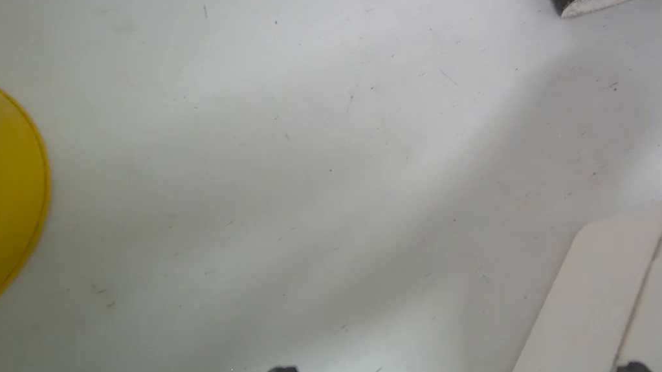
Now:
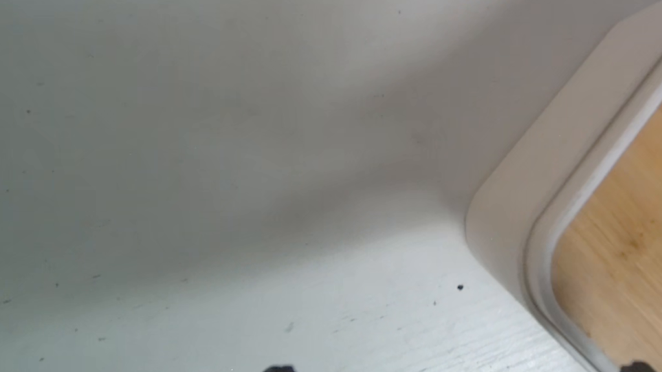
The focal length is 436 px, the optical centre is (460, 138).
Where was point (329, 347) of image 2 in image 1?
out of view
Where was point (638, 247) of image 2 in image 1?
out of view
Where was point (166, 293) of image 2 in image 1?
out of view
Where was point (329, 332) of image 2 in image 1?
out of view
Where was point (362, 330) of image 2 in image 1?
out of view
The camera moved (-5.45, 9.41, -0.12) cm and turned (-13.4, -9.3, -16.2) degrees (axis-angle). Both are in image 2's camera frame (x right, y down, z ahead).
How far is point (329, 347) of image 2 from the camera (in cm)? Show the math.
Match in image 1: out of view, so can't triangulate
Depth ~ 15.6 cm
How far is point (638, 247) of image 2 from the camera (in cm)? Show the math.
Match in image 1: out of view, so can't triangulate
Depth ~ 11.3 cm
